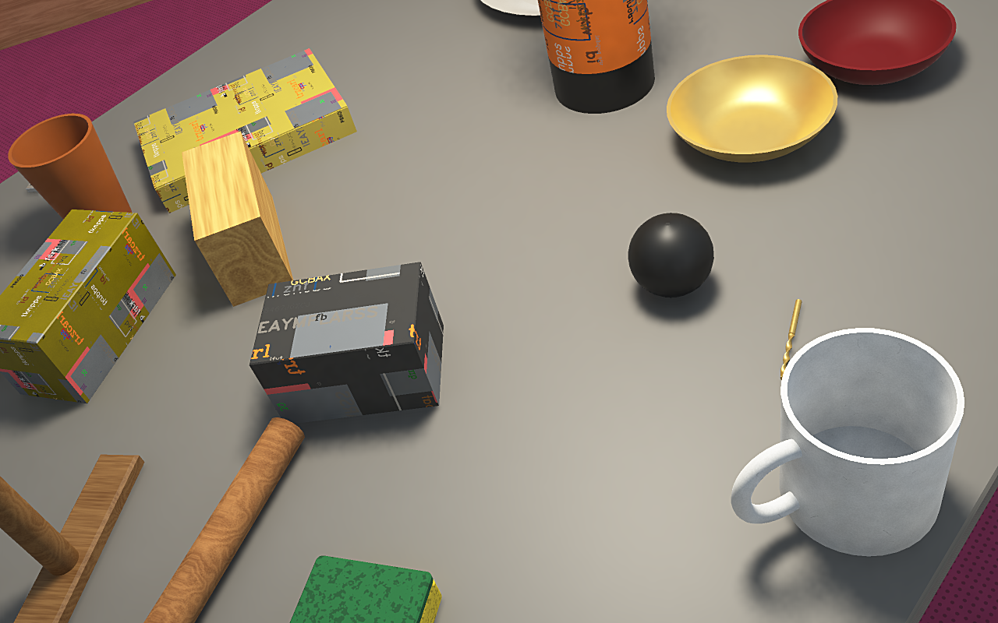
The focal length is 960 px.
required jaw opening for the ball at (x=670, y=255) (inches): 2.2
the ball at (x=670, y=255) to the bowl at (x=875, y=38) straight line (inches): 13.3
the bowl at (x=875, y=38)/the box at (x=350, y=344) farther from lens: bowl
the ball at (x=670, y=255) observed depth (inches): 24.1
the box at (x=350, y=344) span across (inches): 5.1
